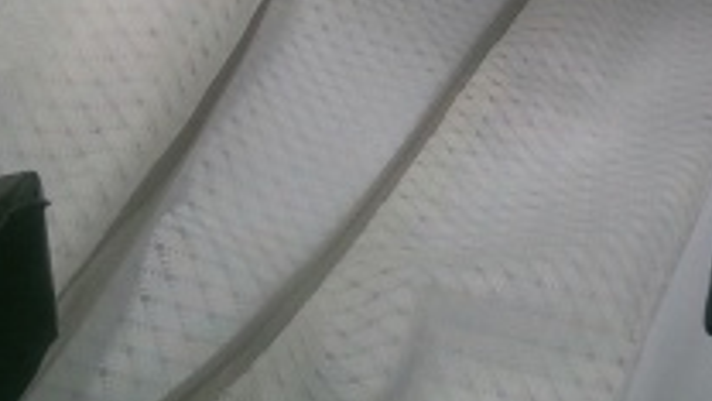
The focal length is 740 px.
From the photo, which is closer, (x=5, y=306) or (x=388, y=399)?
(x=5, y=306)

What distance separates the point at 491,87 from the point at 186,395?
12.8 centimetres

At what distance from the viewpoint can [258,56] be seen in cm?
21.6

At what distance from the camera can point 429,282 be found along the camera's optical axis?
0.594 feet

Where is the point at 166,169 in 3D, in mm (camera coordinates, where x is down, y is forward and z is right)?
(-8, 187, -49)

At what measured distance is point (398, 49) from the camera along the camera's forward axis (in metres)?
0.230

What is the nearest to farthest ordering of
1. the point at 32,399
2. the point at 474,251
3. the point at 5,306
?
the point at 5,306
the point at 32,399
the point at 474,251

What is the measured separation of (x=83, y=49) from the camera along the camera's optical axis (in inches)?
7.38

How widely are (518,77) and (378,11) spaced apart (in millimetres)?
49

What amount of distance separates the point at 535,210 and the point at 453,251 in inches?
1.12

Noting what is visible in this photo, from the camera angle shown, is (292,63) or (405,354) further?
(292,63)

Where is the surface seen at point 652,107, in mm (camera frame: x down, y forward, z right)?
(-29, 234, 91)

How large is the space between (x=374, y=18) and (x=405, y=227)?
3.13 inches

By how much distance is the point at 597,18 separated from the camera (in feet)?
0.837

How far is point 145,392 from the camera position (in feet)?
0.507

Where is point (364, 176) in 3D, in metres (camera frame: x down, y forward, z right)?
(-0.007, 0.198, 0.002)

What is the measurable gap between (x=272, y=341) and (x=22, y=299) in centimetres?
8.7

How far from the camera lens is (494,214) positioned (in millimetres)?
198

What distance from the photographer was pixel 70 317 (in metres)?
0.162

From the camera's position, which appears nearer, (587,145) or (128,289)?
(128,289)

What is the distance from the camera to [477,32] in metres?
0.241

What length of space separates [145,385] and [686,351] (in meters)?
0.126

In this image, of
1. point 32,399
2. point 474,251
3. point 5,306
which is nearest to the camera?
point 5,306
